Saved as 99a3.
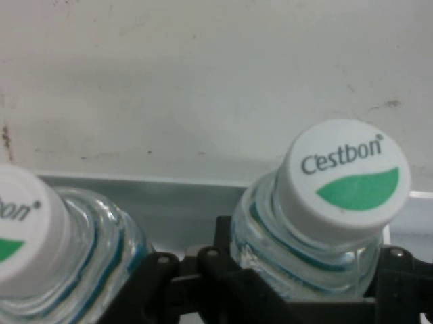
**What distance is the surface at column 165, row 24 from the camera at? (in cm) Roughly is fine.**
It's about 35 centimeters away.

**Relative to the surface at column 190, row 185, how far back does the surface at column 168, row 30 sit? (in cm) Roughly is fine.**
Just about 13 centimeters.

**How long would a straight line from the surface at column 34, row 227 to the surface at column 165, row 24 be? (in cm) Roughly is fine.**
Roughly 29 centimeters in a straight line.

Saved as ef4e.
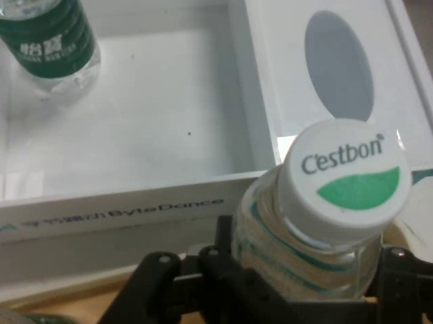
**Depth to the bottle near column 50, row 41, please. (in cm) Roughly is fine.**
27 centimeters or so.

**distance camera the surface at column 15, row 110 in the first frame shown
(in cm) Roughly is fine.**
The depth is 32 centimeters.

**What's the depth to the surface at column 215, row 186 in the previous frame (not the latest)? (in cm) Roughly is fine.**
The depth is 22 centimeters.

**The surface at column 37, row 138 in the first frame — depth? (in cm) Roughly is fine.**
Its depth is about 31 centimeters.

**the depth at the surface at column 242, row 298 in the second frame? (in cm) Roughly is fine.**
Close to 10 centimeters.

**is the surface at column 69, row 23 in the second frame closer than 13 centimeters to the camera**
nope

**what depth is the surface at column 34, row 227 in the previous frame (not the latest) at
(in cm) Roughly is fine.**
10 centimeters, roughly.

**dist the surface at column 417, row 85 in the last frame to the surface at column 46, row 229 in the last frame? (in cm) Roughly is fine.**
Around 26 centimeters, point to point.

